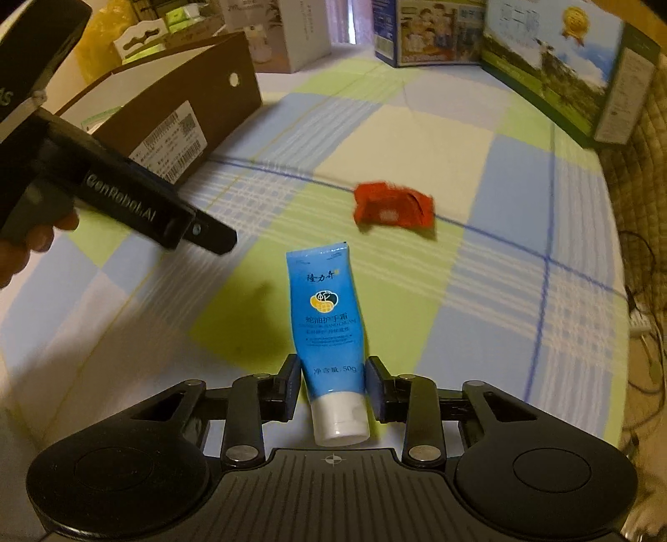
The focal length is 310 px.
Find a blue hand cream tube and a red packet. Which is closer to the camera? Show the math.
Blue hand cream tube: pixel (327, 332), depth ≈ 14.6 cm
Red packet: pixel (387, 204), depth ≈ 21.9 cm
Depths: 14.6 < 21.9
Closer: blue hand cream tube
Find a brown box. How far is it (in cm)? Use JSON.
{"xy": [165, 108], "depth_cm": 22.8}
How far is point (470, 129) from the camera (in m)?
0.297
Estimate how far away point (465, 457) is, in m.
0.053
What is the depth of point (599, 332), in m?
0.165
